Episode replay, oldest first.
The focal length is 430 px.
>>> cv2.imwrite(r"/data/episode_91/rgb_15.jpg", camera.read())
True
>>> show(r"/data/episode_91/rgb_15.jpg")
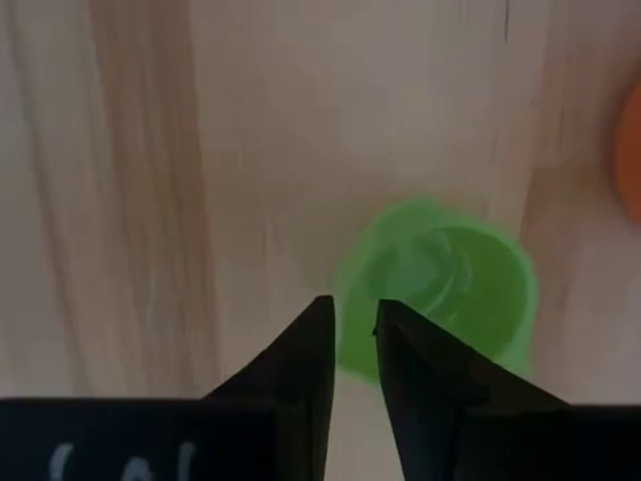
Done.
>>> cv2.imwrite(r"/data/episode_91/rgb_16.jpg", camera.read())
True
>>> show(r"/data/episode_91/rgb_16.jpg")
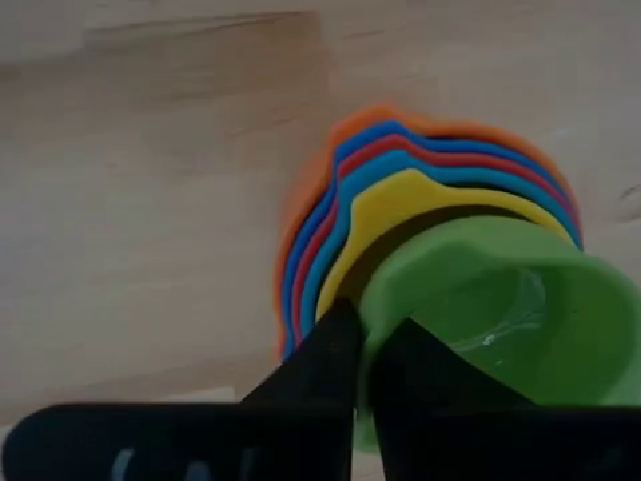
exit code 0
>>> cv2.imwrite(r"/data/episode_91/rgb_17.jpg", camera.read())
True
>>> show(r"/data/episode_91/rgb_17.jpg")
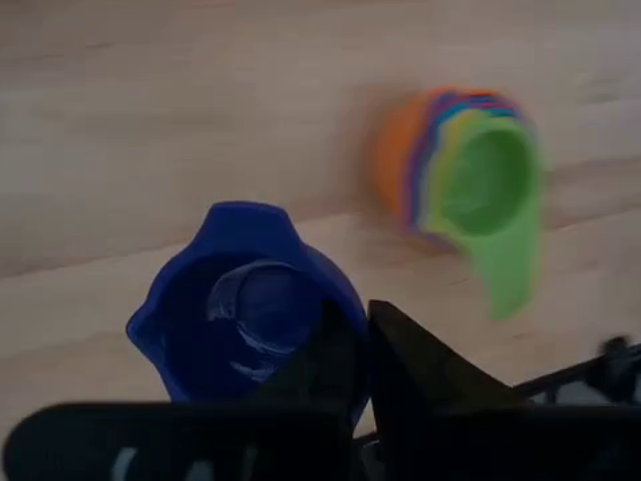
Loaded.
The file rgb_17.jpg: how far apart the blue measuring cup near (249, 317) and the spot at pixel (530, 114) 26.0 cm
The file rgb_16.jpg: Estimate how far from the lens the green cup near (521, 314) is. 12.3 cm
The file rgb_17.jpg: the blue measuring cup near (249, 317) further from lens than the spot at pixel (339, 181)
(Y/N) N
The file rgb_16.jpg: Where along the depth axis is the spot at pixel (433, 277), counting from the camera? 10.2 cm
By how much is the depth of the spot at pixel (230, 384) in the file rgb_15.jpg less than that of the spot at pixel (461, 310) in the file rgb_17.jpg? 27.5 cm
